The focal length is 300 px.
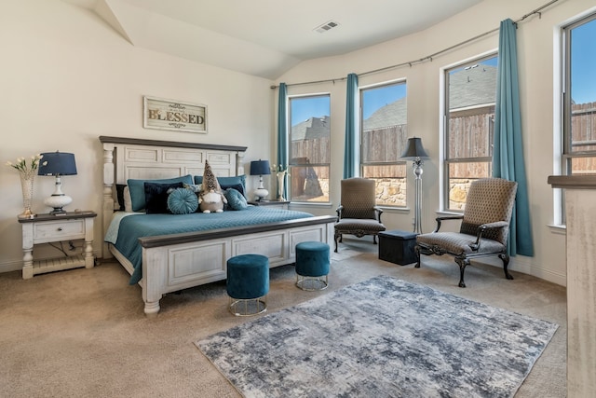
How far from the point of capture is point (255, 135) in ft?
19.1

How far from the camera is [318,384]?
5.32 feet

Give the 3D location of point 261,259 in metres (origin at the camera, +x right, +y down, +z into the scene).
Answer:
(-0.32, 0.52, 2.61)

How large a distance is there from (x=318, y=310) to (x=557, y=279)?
105 inches

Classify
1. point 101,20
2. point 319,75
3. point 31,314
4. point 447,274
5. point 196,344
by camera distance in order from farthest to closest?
point 319,75 > point 101,20 > point 447,274 > point 31,314 > point 196,344

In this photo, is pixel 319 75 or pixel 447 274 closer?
pixel 447 274

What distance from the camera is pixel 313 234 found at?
366cm

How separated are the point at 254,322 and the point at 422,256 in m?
2.90

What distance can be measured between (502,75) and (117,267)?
5308 millimetres

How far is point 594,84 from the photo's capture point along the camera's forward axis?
3.02 m

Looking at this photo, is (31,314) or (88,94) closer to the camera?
(31,314)

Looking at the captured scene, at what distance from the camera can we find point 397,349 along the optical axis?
1.95 meters

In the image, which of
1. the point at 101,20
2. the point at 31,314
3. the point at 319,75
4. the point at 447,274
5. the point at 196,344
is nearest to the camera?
the point at 196,344

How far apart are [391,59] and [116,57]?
4.21 metres

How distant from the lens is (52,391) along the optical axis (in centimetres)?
158

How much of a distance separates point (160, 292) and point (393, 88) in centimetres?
469

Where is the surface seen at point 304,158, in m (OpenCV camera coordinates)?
(0.14, -0.80, 5.98)

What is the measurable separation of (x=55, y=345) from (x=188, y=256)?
1046mm

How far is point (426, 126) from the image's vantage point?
185 inches

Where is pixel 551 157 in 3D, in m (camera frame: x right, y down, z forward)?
(2.76, -0.46, 3.28)

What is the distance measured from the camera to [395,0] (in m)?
3.87

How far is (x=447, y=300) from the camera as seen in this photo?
2768mm
